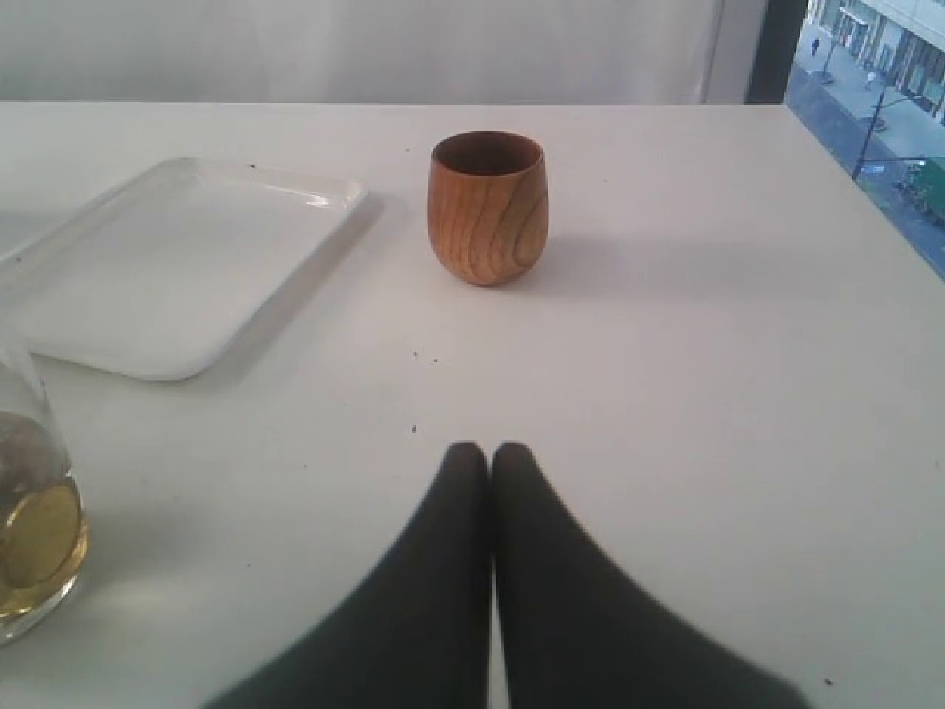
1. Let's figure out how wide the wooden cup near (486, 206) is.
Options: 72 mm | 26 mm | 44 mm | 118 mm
72 mm
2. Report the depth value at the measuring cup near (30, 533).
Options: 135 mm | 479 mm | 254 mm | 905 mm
254 mm
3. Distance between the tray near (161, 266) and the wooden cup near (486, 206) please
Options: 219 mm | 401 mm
219 mm
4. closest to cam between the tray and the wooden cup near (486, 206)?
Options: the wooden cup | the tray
the wooden cup
